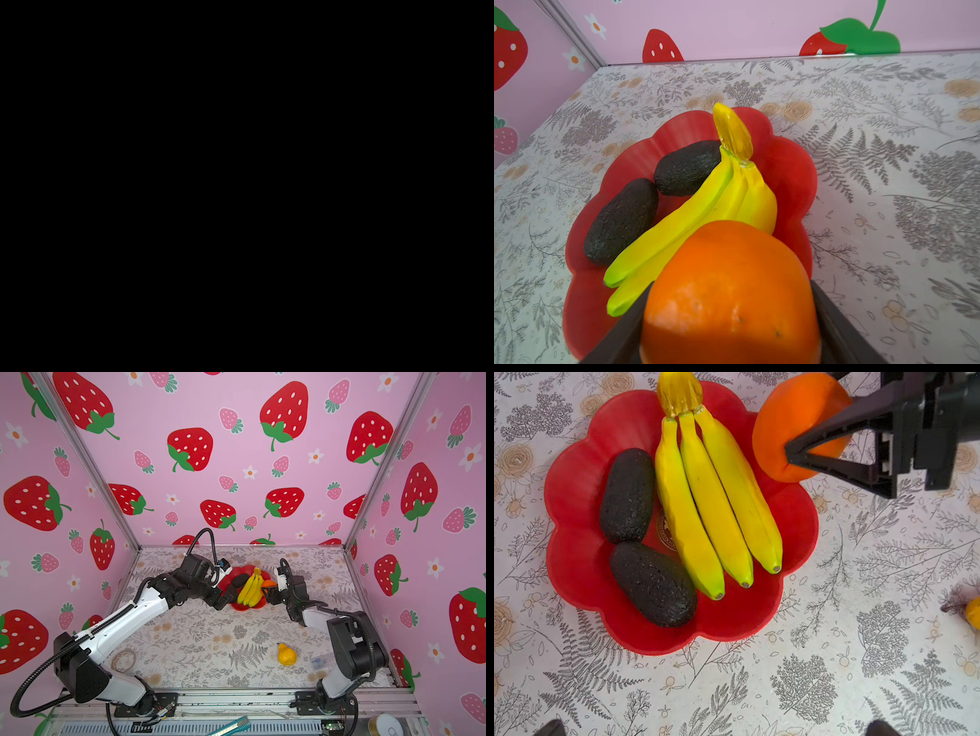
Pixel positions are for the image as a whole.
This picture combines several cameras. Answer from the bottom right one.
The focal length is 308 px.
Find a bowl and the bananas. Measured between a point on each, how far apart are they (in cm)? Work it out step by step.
Bowl: at (578, 539), depth ~ 29.5 cm
Bananas: at (710, 501), depth ~ 29.1 cm
Offset in the image plane ~ 13.2 cm
Depth offset = 29.5 - 29.1 = 0.4 cm
Total distance = sqrt(offset in the image plane**2 + depth offset**2) = sqrt(13.2**2 + 0.4**2) = 13.2 cm
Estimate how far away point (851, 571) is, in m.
0.32
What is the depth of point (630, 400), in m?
0.31
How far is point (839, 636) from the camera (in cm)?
30.3
